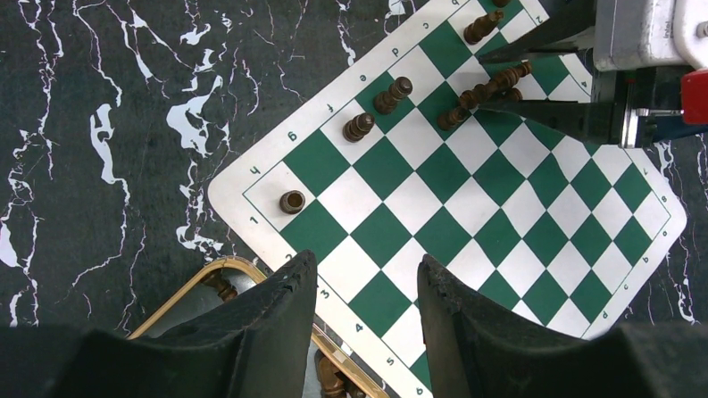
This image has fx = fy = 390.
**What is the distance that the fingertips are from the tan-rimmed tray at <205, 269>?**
Something like 11.2 cm.

